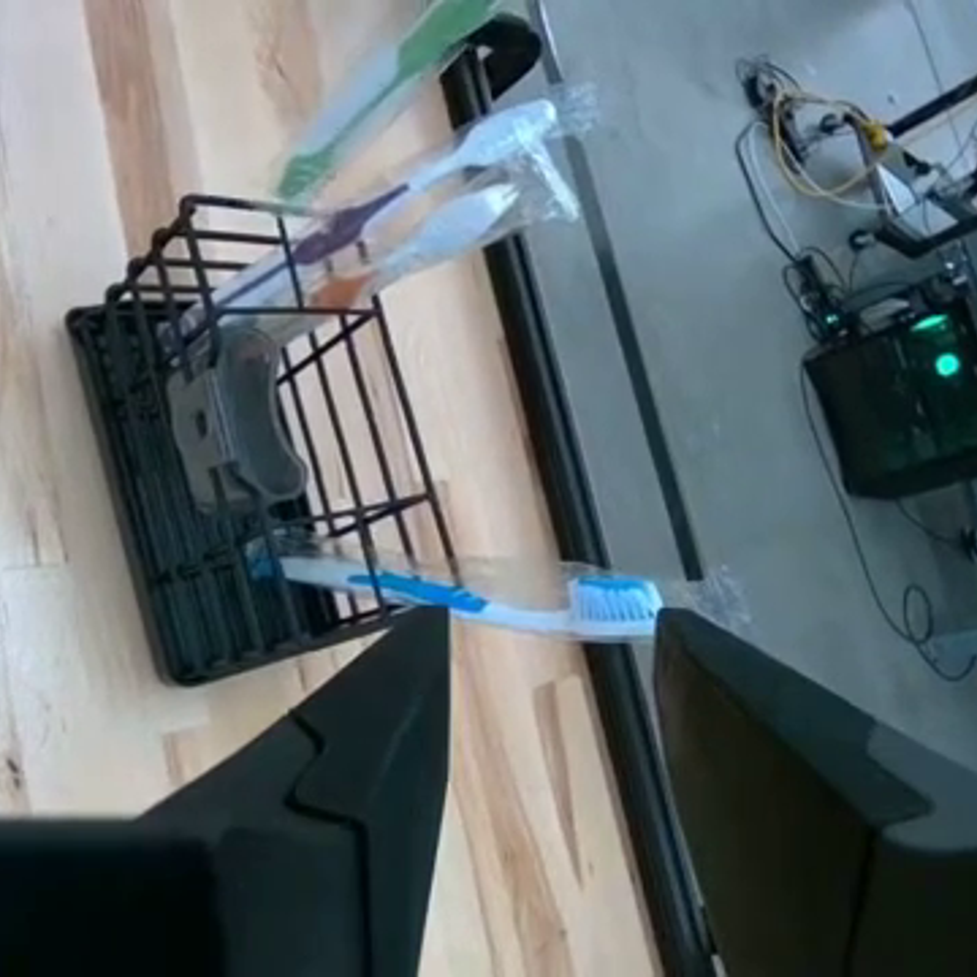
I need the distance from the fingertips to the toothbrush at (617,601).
5.9 inches.
